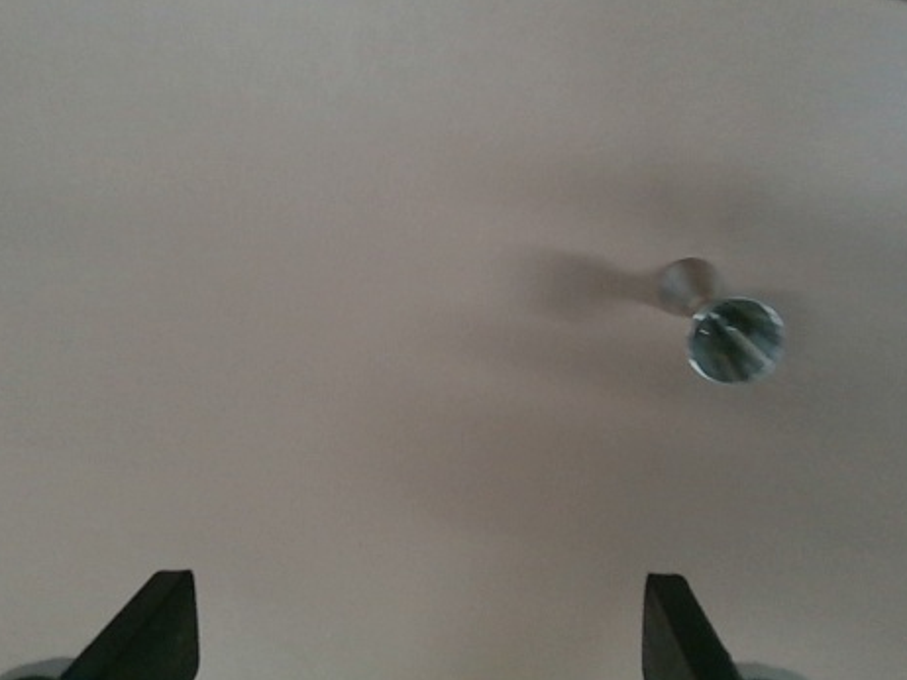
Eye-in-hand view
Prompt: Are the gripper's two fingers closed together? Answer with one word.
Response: No

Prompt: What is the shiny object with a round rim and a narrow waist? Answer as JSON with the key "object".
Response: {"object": "jigger"}

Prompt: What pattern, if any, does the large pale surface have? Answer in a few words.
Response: plain, no pattern

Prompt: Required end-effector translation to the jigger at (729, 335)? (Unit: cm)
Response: Right 14.6 centimetres, up 4.0 centimetres, forward 23.5 centimetres

